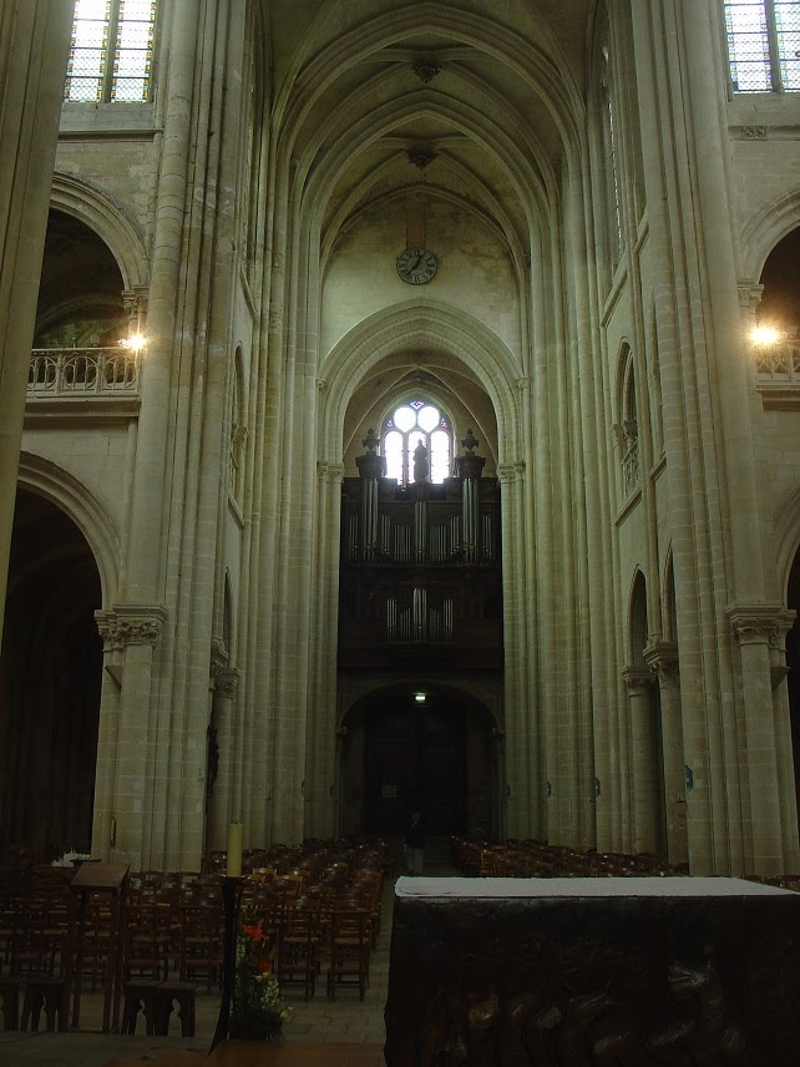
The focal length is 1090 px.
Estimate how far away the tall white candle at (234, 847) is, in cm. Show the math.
Edges: (235, 822), (233, 878)
Actual span ≈ 34.9 cm
Span in pixels = √((235 - 233)² + (878 - 822)²) = 56 px
Depth = focal length × actual span / span in pixels = 1090 × 34.9 / 56 = 679.3 cm
